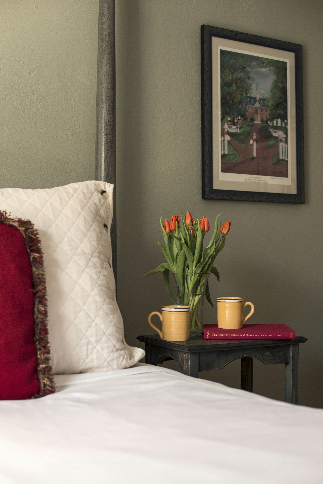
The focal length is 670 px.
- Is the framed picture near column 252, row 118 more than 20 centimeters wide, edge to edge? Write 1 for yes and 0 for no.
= 1
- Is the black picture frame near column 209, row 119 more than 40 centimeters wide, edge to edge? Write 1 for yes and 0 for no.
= 0
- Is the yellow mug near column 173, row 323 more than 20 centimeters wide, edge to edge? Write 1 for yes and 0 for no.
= 0
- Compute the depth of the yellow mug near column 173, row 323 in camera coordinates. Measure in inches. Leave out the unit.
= 69.3
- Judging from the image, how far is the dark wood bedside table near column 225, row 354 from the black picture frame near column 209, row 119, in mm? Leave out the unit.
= 856
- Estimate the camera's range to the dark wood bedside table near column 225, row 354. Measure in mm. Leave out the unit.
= 1747
